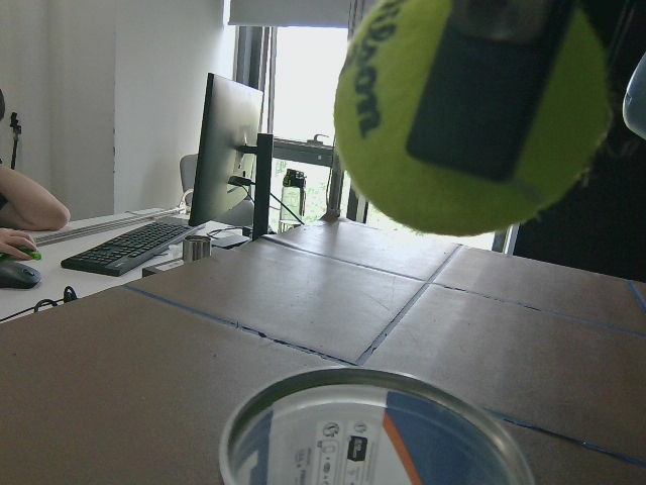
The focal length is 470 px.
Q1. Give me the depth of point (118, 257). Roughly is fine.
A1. Point (118, 257) has a depth from the camera of 112 centimetres.

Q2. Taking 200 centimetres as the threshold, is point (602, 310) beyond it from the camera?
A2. no

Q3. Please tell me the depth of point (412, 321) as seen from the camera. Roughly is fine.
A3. The depth at point (412, 321) is 73 centimetres.

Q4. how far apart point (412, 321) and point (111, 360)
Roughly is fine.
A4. The real-world distance between point (412, 321) and point (111, 360) is approximately 43 centimetres.

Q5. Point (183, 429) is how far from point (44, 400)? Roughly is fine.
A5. The distance of point (44, 400) from point (183, 429) is about 14 centimetres.

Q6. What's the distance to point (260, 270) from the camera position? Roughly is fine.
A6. The range from the camera to point (260, 270) is 89 centimetres.

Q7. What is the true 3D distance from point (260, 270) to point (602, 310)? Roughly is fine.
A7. Point (260, 270) and point (602, 310) are 65 centimetres apart.

